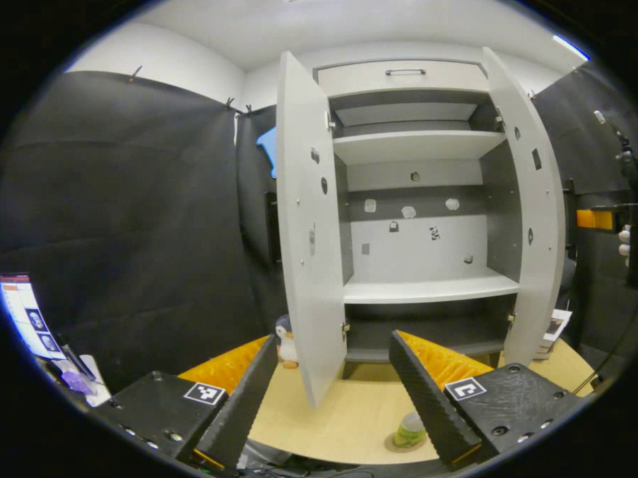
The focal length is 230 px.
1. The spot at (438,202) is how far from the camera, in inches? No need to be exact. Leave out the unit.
26
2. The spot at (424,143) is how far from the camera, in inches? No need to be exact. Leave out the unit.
20
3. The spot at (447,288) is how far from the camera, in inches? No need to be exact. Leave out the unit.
20
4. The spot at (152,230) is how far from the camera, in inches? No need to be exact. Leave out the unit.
28
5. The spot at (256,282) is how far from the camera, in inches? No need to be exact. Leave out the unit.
46
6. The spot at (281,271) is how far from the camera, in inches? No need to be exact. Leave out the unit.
45
